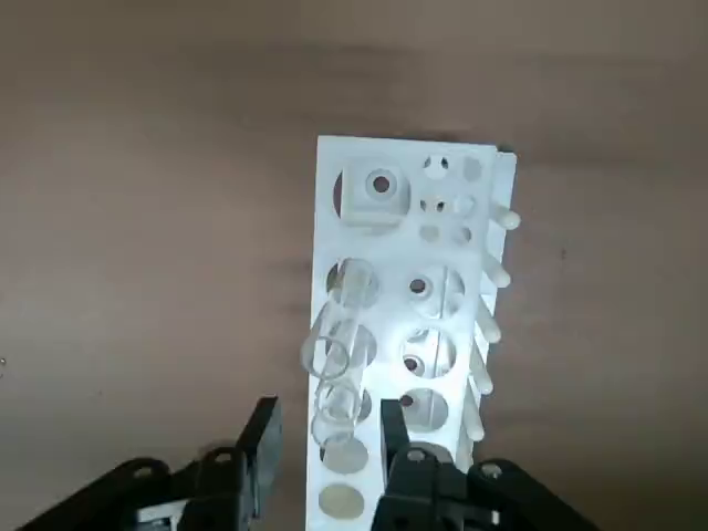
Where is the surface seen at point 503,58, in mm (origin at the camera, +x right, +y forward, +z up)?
(82, 234, 115)

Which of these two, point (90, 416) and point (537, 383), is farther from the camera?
point (90, 416)

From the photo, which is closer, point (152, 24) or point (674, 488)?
point (152, 24)

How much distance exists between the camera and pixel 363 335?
18.2cm

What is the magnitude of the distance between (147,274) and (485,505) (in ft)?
0.85

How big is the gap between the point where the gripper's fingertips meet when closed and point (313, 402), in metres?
0.05

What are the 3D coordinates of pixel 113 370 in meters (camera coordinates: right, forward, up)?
(-0.176, 0.308, -0.075)

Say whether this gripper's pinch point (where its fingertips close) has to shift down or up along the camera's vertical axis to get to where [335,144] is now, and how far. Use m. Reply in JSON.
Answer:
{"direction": "up", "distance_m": 0.102}

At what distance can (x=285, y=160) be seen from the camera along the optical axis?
0.851ft

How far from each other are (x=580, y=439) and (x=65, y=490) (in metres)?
0.39

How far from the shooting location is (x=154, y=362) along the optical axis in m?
0.30

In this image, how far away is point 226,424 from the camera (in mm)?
311

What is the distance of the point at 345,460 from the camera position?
0.654ft

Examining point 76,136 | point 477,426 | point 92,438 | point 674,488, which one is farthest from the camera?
point 92,438

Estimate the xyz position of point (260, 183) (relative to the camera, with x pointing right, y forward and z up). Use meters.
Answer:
(-0.059, 0.264, 0.052)

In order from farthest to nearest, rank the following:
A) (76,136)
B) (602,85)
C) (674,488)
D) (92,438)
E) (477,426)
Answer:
(92,438) → (674,488) → (76,136) → (602,85) → (477,426)

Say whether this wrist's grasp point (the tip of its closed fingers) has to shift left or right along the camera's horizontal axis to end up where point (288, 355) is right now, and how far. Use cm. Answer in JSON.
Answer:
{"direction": "left", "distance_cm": 3.7}

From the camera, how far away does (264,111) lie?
9.96 inches

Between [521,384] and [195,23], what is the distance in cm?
30.0

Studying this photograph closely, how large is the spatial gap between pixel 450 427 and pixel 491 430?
0.403 feet

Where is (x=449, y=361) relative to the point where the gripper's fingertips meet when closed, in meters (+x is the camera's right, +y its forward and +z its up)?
(0.049, 0.028, 0.014)

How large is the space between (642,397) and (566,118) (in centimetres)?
18.6

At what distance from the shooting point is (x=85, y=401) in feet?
1.04

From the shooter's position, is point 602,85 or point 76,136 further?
point 76,136

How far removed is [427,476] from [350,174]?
18.6 cm

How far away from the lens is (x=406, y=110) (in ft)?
0.81

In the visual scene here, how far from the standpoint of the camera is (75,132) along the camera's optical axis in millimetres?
267
